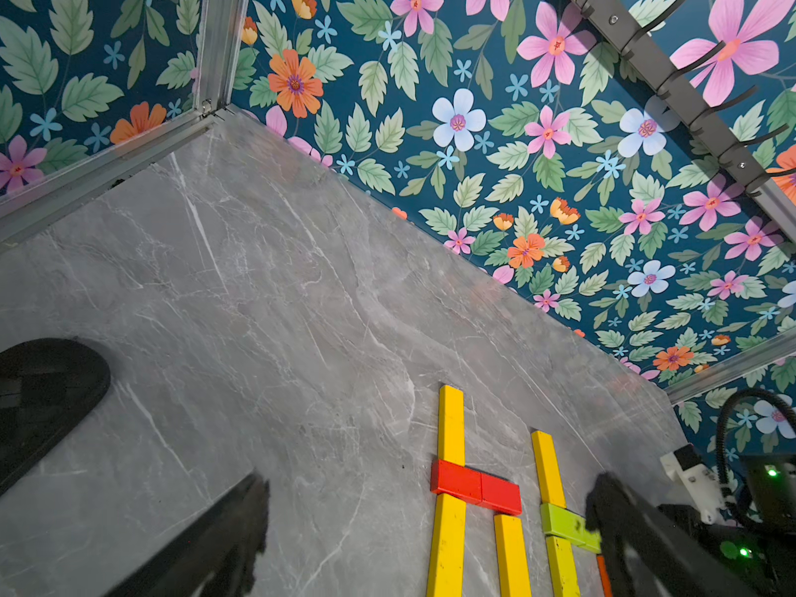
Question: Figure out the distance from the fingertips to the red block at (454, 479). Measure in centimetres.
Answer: Approximately 29.8 cm

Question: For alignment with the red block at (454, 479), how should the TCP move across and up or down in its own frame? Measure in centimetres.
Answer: Right by 1.8 cm, then down by 23.8 cm

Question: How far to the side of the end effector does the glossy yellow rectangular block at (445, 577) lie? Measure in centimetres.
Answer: Right by 0.7 cm

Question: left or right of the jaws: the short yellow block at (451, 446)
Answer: Right

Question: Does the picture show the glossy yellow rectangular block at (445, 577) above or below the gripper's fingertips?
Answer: Below

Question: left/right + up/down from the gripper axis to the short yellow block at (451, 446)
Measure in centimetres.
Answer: Right by 1.5 cm, then down by 22.6 cm

